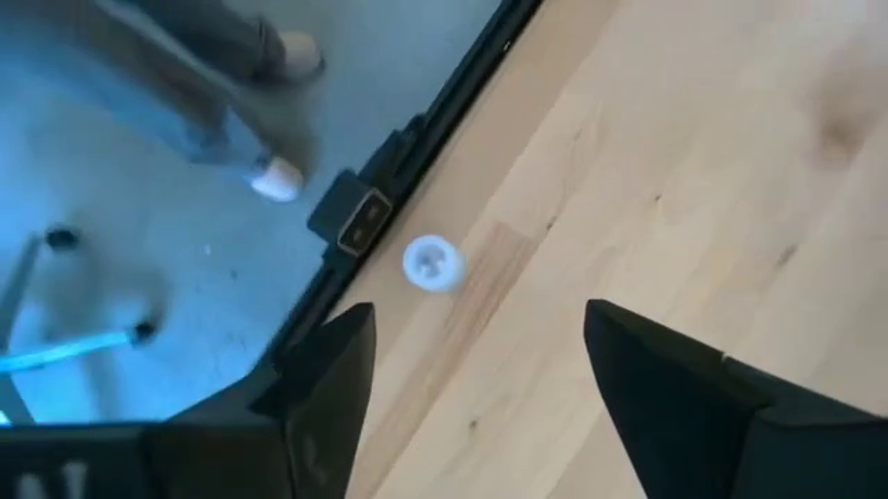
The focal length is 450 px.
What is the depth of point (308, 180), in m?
1.279
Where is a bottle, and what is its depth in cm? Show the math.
Location: (432, 261)
Edges: (433, 234), (433, 291)
Apparent size = 291 − 234 = 57 px
Real size ≈ 3.4 cm
Depth = focal length × real size ÷ apparent size = 450 × 3.4 ÷ 57 = 26.8 cm
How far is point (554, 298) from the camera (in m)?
0.308
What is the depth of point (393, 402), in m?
0.314
